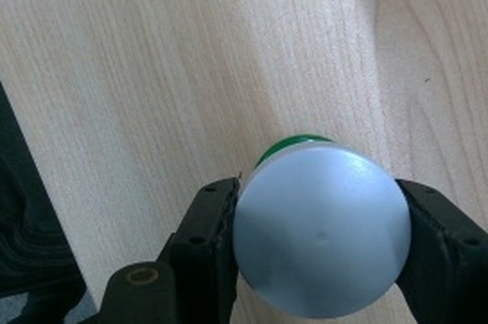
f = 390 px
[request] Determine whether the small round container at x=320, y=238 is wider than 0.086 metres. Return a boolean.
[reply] false
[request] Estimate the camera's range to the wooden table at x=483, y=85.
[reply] about 0.13 metres
